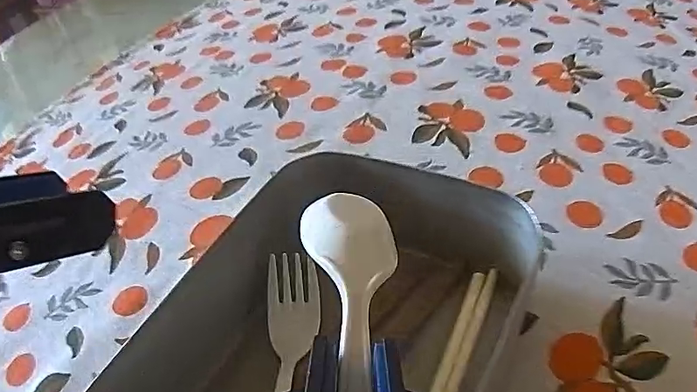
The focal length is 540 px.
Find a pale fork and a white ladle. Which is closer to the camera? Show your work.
Pale fork: at (295, 313), depth ≈ 23.9 cm
White ladle: at (344, 230), depth ≈ 15.5 cm
Comparison: 15.5 < 23.9
Answer: white ladle
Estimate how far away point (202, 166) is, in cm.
35.2
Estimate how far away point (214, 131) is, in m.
0.38
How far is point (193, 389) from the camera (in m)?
0.22
